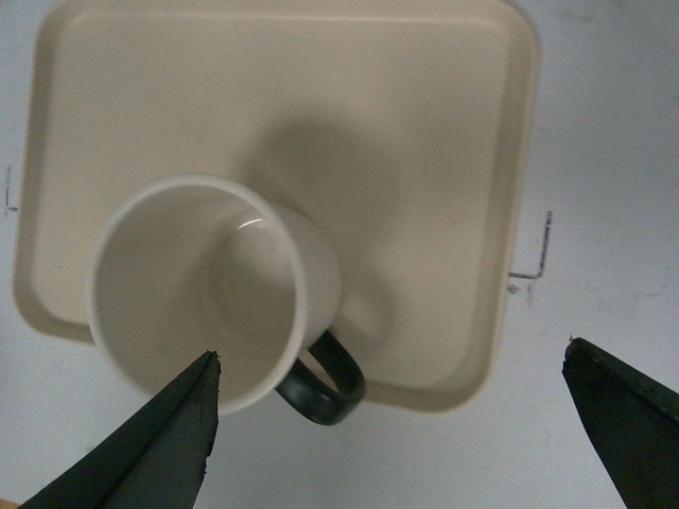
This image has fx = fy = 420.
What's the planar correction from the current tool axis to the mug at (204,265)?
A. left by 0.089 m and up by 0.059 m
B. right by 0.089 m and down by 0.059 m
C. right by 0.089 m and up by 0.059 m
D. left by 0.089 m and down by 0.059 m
D

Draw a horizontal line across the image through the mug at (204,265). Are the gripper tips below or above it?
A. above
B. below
B

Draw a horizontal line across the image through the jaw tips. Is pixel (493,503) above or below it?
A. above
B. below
B

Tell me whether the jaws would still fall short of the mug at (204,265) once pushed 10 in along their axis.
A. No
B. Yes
A

